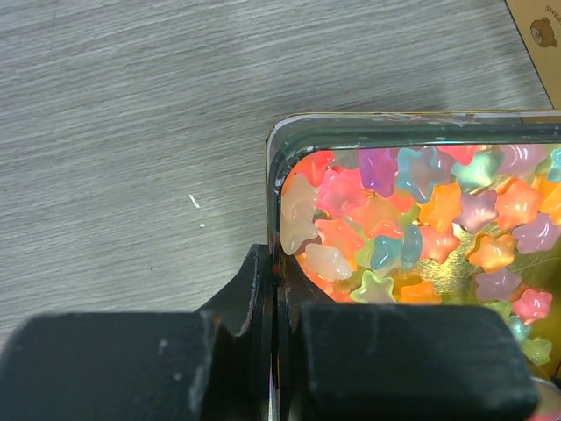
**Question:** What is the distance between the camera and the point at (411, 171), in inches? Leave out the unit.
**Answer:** 5.5

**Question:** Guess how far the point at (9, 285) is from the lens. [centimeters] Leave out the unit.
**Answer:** 24.3

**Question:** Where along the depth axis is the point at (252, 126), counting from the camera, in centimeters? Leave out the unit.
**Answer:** 22.6

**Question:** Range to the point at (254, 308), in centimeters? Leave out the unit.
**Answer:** 8.2

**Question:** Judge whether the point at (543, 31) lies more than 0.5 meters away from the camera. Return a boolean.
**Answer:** False

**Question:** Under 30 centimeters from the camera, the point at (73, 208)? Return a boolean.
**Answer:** True

